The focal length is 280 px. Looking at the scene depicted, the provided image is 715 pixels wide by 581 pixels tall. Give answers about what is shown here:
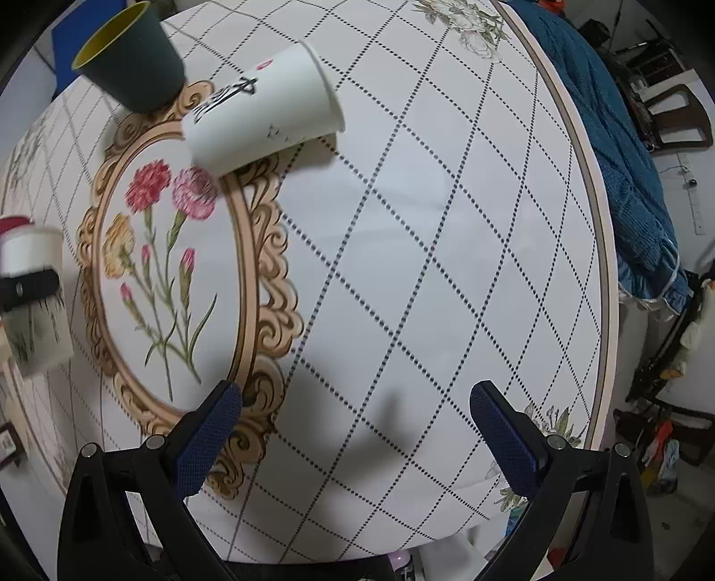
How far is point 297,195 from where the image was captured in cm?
18.1

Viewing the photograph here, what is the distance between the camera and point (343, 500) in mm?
206

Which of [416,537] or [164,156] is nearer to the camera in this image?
[164,156]

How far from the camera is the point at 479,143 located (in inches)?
7.45

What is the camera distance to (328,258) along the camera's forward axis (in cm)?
18.8

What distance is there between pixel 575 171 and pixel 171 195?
0.390m

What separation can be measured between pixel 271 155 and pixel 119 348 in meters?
0.210

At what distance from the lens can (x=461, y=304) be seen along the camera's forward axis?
0.199 m

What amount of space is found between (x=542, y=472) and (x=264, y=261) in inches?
7.49

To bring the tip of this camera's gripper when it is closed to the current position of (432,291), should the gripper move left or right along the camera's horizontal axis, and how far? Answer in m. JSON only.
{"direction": "right", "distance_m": 0.056}

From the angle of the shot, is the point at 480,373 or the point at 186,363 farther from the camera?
the point at 480,373

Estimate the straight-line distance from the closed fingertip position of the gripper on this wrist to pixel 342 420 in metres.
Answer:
0.088

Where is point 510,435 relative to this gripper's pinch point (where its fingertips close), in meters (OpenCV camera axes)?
(0.050, 0.007, -0.056)

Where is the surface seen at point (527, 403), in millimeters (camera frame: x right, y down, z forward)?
(167, 96, 215)

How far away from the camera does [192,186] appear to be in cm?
17.2

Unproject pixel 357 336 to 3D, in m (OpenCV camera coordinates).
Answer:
(0.002, 0.023, 0.194)

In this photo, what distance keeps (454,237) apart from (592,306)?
0.189 meters

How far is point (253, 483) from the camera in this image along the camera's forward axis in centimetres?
19.8

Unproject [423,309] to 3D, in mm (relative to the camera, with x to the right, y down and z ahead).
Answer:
(50, 4, 197)

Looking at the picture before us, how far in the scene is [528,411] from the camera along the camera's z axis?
0.216 meters

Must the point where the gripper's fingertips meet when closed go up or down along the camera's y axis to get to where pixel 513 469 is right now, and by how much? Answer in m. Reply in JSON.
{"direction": "down", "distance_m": 0.017}

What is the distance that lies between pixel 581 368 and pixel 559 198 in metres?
0.182

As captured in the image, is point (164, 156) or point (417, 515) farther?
point (417, 515)

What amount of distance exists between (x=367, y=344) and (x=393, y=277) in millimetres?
51

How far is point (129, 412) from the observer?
7.16 inches
